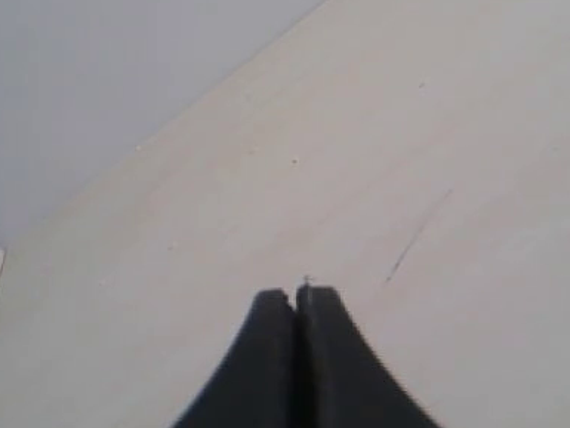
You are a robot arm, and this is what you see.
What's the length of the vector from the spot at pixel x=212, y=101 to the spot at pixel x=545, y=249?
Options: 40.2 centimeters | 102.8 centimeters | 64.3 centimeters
40.2 centimeters
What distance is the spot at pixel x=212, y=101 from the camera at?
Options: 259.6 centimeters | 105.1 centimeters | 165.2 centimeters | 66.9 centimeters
66.9 centimeters
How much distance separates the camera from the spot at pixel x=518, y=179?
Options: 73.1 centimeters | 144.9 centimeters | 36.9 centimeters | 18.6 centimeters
36.9 centimeters
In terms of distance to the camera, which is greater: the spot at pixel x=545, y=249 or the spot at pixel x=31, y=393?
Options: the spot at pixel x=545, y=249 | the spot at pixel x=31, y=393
the spot at pixel x=31, y=393
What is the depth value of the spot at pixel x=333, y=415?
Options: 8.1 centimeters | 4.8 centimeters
8.1 centimeters
